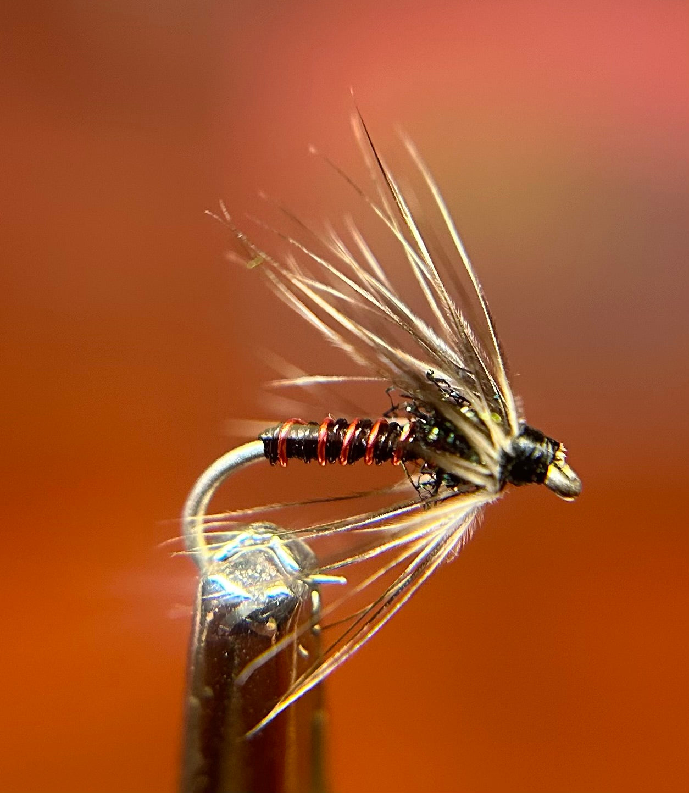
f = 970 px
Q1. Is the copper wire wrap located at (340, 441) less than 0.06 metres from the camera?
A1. yes

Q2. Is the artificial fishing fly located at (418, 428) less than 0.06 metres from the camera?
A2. yes

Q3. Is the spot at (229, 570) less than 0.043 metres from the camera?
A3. yes

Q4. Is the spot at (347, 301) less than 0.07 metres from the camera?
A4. yes

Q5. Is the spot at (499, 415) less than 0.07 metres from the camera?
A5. yes

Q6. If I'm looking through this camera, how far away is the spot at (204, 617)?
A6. Around 1.1 inches.

